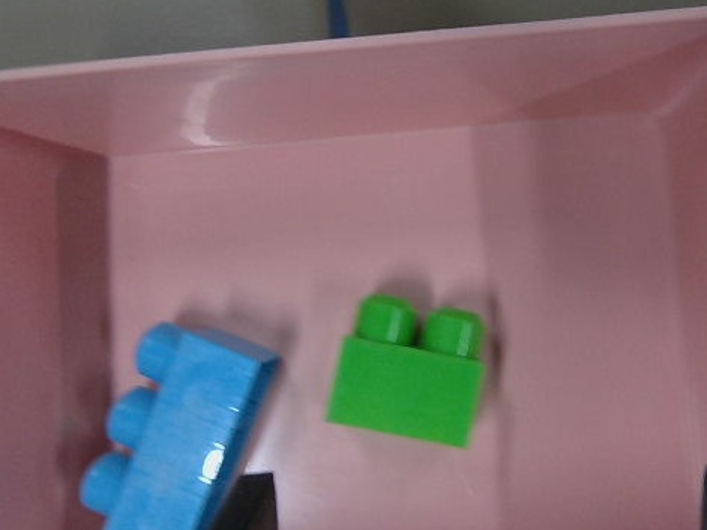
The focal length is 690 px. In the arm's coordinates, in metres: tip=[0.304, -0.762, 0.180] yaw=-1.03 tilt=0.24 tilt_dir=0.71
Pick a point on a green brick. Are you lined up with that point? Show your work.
Green brick: pixel (406, 388)
Where the gripper would land: (478, 417)
Error right in the image ~ -0.032 m
Error up in the image ~ 0.013 m
Image right, in the arm's axes = (cos(yaw), sin(yaw)) = (cos(-1.03), sin(-1.03)) = (0.515, -0.857)
Image up, in the arm's axes = (-sin(yaw), cos(yaw)) = (0.857, 0.515)
Move = error right * image right + error up * image up = -0.032 * (0.515, -0.857) + 0.013 * (0.857, 0.515) = (-0.005, 0.034) m
Target = tip + move = (0.304, -0.762) + (-0.005, 0.034) = (0.299, -0.728) m
Distance to move = sqrt((-0.005)**2 + 0.034**2) = 0.034 m
Lined up (within 0.02 m)? 0.034 >= 0.02, so no
